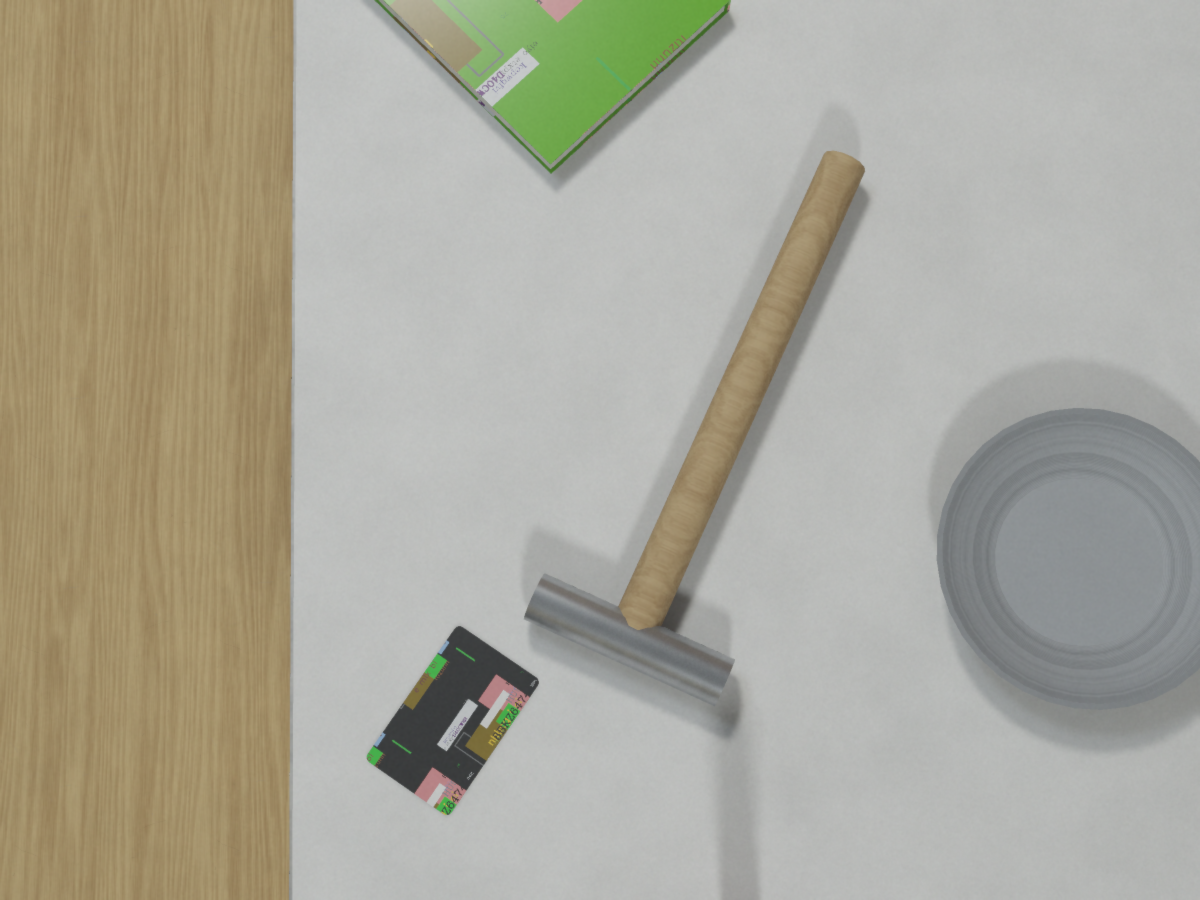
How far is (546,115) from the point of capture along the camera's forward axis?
3.351 feet

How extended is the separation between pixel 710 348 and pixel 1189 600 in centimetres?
28.9

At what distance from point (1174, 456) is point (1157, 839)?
202mm

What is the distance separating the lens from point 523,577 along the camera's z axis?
98.5cm

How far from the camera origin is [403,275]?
40.11 inches

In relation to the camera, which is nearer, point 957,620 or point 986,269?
point 957,620

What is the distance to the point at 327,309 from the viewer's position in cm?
101.5

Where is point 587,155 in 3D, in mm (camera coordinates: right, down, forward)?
(-7, -166, 1034)

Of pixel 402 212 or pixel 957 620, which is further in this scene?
pixel 402 212

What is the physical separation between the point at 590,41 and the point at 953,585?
36.3 cm

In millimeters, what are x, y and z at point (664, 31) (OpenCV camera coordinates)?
(36, -236, 1032)

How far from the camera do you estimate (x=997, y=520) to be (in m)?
0.986

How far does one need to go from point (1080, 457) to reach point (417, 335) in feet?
1.204

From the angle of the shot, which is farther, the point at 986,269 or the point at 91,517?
the point at 91,517

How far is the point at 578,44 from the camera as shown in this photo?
1.030 m

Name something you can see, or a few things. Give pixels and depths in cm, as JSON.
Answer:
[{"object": "hammer", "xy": [706, 467], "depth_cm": 97.2}]

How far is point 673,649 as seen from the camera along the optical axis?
0.951 m

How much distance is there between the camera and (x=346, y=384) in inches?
39.60
